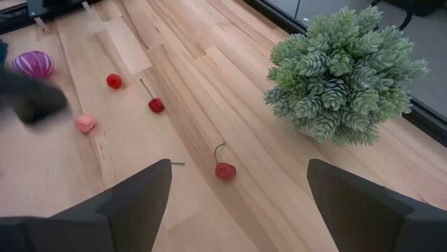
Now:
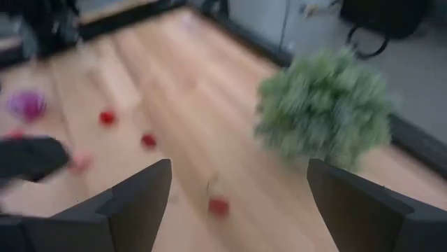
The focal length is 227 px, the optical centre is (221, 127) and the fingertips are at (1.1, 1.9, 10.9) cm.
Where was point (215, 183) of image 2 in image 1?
[223, 149]
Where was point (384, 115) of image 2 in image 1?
[406, 83]
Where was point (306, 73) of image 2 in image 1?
[326, 33]
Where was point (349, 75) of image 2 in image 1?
[373, 37]
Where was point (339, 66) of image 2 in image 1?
[362, 27]
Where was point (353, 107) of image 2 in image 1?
[375, 71]
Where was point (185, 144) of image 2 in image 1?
[193, 110]
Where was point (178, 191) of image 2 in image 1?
[186, 158]
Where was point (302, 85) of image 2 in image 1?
[322, 46]
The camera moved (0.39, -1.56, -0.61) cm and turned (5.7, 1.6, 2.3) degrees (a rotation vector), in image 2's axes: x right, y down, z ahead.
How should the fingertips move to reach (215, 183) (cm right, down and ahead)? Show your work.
Match in image 1: (223, 149)
Lens distortion: small
Without the rotation = (223, 149) rotated by (-5.7, -1.6, -2.3) degrees = (218, 172)
Parallax in y = 172 - 183 = -11 px
Pixels from centre = 172 - 127 = 45 px
Depth = (focal length × move down - pixels from centre × move ahead) / parallax = (227 × (-1.56) - 45 × (-0.61)) / (-11) = (-354.12 - (-27.45)) / (-11) = -326.67 / (-11) = 29.7 cm
Right of the camera = (x - centre x) × depth / focal length = (215 - 221) × 29.7 / 227 = -0.8 cm
Down from the camera = (y - centre y) × depth / focal length = (183 - 127) × 29.7 / 227 = 7.3 cm
Offset = (right, down, depth) - fingertips = (-0.8, 7.3, 29.7) - (1.1, 1.9, 10.9) = (-1.9, 5.4, 18.8) cm
Between the fingers? no
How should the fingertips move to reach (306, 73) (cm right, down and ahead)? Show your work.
Match in image 1: (326, 33)
Lens distortion: small
Without the rotation = (326, 33) rotated by (-5.7, -1.6, -2.3) degrees = (312, 56)
Parallax in y = 56 - 73 = -17 px
Pixels from centre = 56 - 127 = -71 px
Depth = (focal length × move down - pixels from centre × move ahead) / parallax = (227 × (-1.56) - (-71) × (-0.61)) / (-17) = (-354.12 - 43.31) / (-17) = -397.43 / (-17) = 23.4 cm
Right of the camera = (x - centre x) × depth / focal length = (306 - 221) × 23.4 / 227 = 8.8 cm
Down from the camera = (y - centre y) × depth / focal length = (73 - 127) × 23.4 / 227 = -5.6 cm
Offset = (right, down, depth) - fingertips = (8.8, -5.6, 23.4) - (1.1, 1.9, 10.9) = (7.7, -7.5, 12.5) cm
Between the fingers? no
